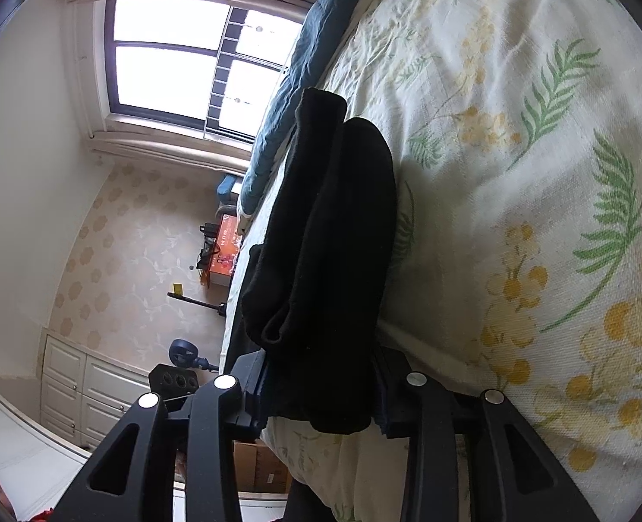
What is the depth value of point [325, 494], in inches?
Around 5.2 inches.

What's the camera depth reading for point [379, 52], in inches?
The camera is 9.7 inches from point [379, 52].

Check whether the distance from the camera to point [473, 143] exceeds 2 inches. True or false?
true

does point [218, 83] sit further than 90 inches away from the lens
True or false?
false

